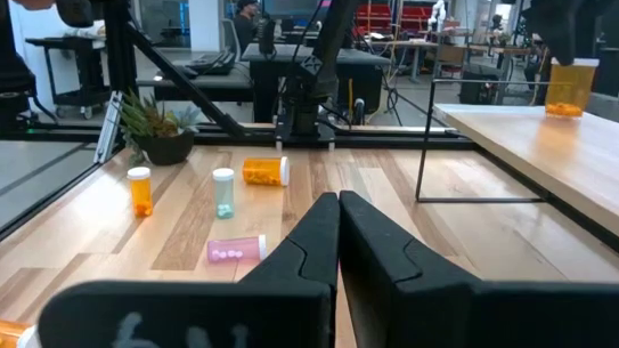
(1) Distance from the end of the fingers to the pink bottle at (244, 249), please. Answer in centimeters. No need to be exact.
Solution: Around 34 cm
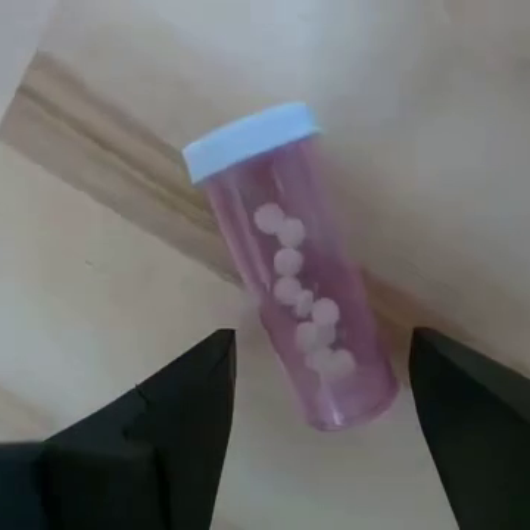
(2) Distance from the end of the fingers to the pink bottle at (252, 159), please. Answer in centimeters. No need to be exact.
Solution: Around 5 cm
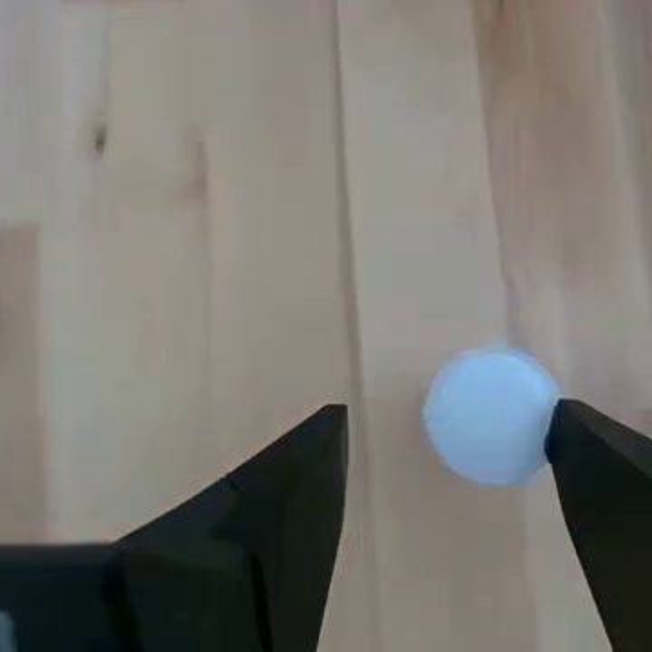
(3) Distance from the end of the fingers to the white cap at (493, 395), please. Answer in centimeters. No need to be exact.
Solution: Around 1 cm
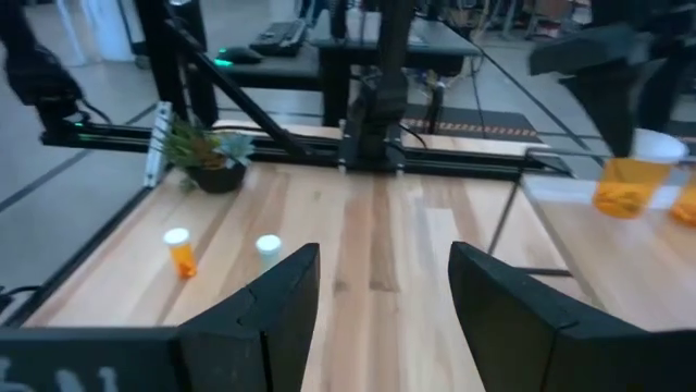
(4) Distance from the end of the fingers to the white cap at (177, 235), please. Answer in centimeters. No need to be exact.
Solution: Around 37 cm
